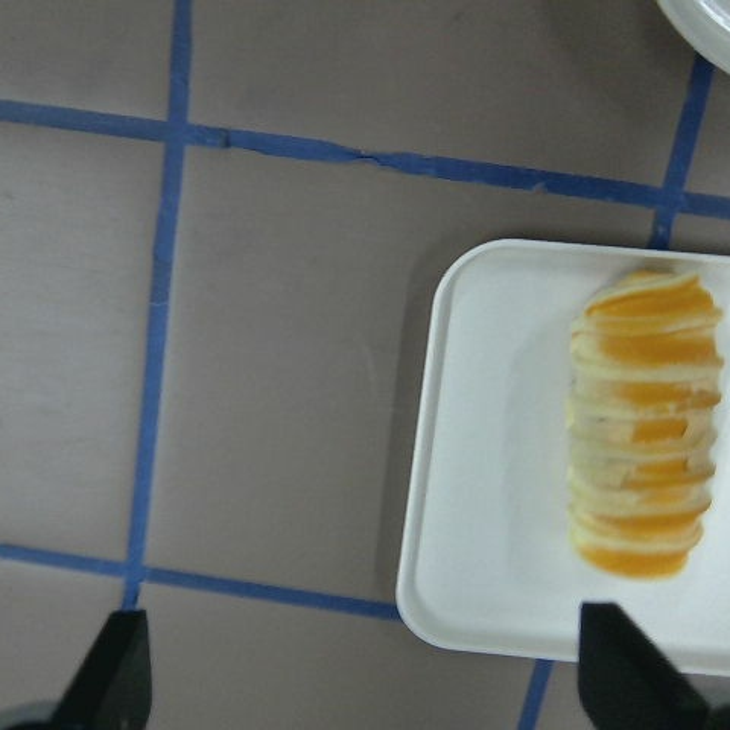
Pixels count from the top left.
Operator: How far across, left or right, is the plate at (495,581) from the jaws? Reply in plain English.
Robot: The horizontal offset in the image from the tool tip to the plate at (495,581) is 9.0cm right.
Operator: if the hand moves 31cm straight ahead, does it still fall short of the plate at (495,581)
True or false?
Robot: False.
